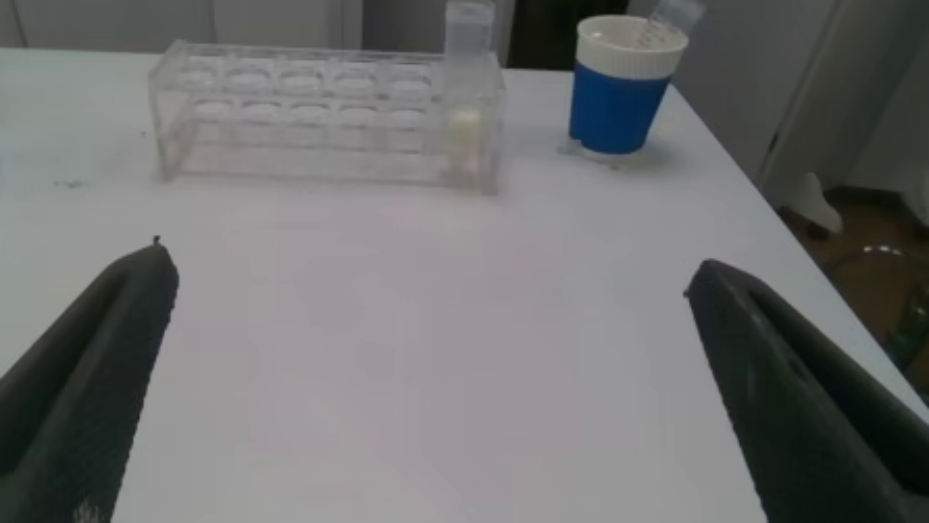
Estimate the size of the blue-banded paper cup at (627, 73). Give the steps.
True size ≈ 10.1 cm
Endpoints: (621, 152), (633, 17)
Size in pixels = √((633 − 621)² + (152 − 17)²) = 136 px
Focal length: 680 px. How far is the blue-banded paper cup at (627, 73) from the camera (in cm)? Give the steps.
Depth = focal length × true size / size in pixels = 680 × 10.1 / 136 = 50.5 cm
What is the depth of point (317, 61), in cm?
48.2
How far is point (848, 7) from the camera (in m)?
1.339
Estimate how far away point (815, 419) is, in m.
0.086
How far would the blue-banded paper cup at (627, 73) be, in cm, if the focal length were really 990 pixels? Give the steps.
Depth = focal length × true size / size in pixels = 990 × 10.1 / 136 = 73.5 cm
